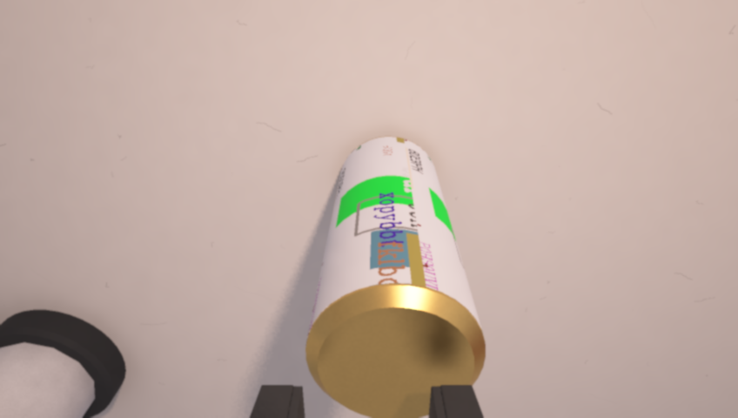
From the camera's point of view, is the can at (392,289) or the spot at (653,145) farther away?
My answer is the spot at (653,145).
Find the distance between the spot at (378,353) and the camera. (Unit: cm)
12.3 cm, roughly.
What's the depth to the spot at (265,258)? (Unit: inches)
Around 10.7 in.
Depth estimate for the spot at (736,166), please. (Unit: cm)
Estimated at 23.6 cm.
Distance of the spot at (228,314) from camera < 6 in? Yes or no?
No.
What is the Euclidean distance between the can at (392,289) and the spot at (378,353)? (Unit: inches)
0.8 in
